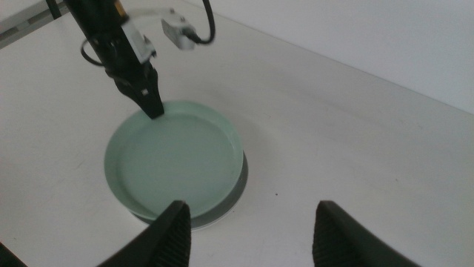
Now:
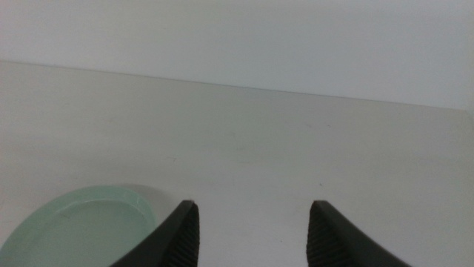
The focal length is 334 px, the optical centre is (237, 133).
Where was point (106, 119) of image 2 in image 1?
[221, 63]
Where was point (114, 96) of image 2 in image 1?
[231, 42]
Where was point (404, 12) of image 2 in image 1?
out of view
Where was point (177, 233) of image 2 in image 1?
on the gripper
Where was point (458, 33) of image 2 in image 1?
out of view
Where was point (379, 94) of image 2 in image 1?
out of view
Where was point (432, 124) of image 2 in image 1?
out of view
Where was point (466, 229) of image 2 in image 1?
out of view
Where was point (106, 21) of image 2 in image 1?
out of view
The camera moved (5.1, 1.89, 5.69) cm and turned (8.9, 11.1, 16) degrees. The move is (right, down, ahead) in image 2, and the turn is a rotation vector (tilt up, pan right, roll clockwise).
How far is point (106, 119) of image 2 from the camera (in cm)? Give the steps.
Match in image 1: (221, 63)
Lens distortion: small
Corrected for the turn = (221, 63) rotated by (-8.9, -11.1, -16) degrees = (144, 130)
Parallax in x = 144 - 106 = 38 px
Pixels from centre = 144 - 237 = -93 px
Depth = (focal length * move right - pixels from centre * move ahead) / parallax = (334 * 5.1 - (-93) * 5.69) / 38 = (1703.4 - (-529.17)) / 38 = 2232.57 / 38 = 58.8 cm
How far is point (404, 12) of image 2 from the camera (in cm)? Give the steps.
Match in image 1: out of view, so can't triangulate
Depth by eye ≈ 50.8 cm
